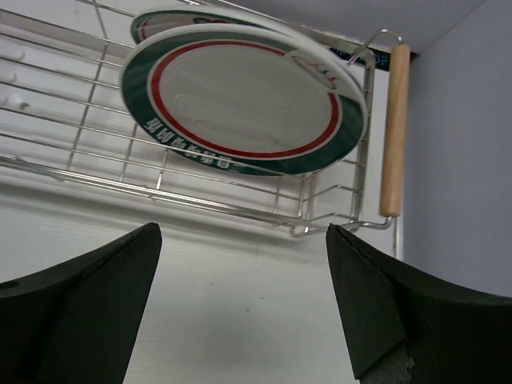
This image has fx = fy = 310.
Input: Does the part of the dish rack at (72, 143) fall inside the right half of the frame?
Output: no
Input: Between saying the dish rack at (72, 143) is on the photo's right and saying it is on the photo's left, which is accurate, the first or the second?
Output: the second
